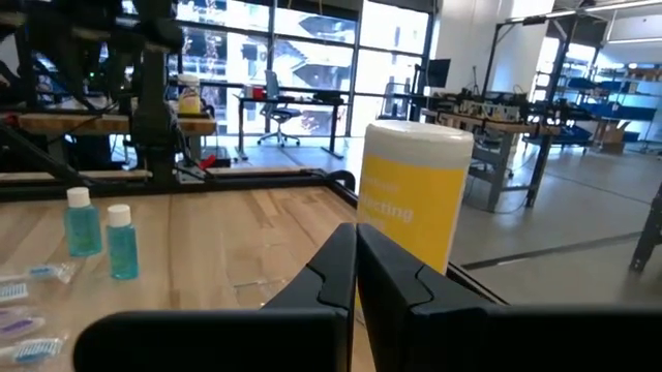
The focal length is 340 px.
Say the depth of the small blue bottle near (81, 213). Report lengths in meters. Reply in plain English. In this image, the depth of the small blue bottle near (81, 213) is roughly 0.432 meters.
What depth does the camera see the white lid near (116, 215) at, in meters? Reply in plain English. The camera is separated from the white lid near (116, 215) by 0.376 meters.
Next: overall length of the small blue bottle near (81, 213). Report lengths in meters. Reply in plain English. The object referred to as the small blue bottle near (81, 213) is roughly 0.094 meters long.
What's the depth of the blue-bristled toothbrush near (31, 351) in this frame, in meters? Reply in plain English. The blue-bristled toothbrush near (31, 351) sits 0.290 meters from the camera.
